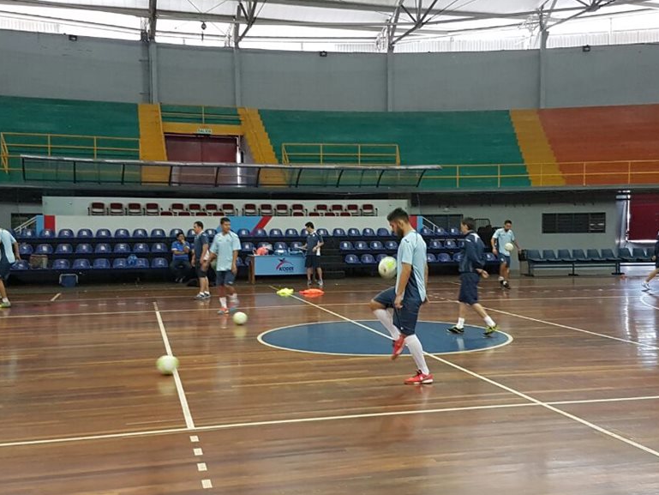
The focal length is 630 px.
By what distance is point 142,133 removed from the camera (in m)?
26.5

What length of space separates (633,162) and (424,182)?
8.73 meters

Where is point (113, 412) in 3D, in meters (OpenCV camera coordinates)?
(-2.01, 1.54, 5.97)

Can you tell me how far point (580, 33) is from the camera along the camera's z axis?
29.6 m

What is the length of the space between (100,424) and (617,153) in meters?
26.1

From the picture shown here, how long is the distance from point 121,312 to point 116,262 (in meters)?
7.36

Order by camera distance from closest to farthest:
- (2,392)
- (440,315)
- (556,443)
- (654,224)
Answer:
(556,443) < (2,392) < (440,315) < (654,224)

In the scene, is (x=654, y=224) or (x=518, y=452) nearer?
(x=518, y=452)

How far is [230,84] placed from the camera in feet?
95.7

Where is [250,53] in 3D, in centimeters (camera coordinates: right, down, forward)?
(-362, -892, 2914)

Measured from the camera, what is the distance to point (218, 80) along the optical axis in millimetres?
29044

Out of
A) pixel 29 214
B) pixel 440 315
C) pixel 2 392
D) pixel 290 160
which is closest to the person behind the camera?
pixel 2 392

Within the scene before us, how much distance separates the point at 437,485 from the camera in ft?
13.8

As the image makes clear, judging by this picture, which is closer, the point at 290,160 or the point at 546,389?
the point at 546,389

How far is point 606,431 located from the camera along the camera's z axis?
528cm

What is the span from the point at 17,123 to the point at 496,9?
829 inches

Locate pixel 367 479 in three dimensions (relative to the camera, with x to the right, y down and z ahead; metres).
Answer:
(0.26, 1.58, 4.32)

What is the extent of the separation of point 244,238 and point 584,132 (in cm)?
1617

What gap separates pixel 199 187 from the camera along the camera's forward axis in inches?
918

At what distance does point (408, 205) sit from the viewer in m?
25.1

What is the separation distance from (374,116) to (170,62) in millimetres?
9496

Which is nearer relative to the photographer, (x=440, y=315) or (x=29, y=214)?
(x=440, y=315)

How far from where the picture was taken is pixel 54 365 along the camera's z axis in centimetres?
802
